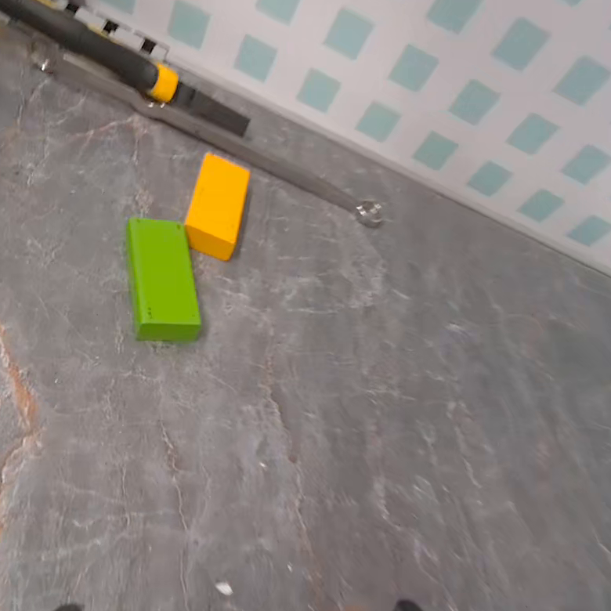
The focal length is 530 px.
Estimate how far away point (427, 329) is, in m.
0.33
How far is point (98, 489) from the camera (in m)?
0.21
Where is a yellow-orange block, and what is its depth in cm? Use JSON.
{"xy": [217, 206], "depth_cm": 29.7}
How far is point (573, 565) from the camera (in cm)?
28.2
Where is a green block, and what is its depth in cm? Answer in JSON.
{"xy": [165, 304], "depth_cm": 25.2}
